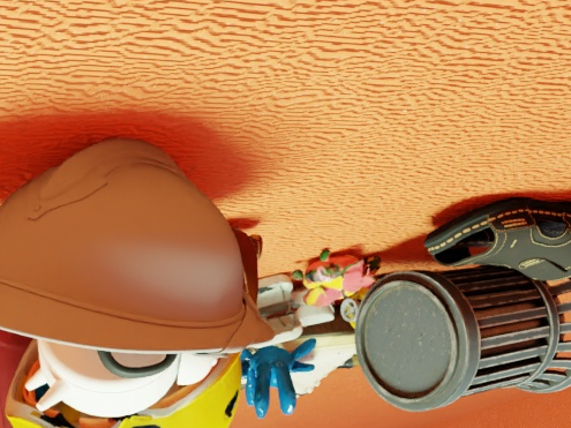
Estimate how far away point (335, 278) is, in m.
1.047
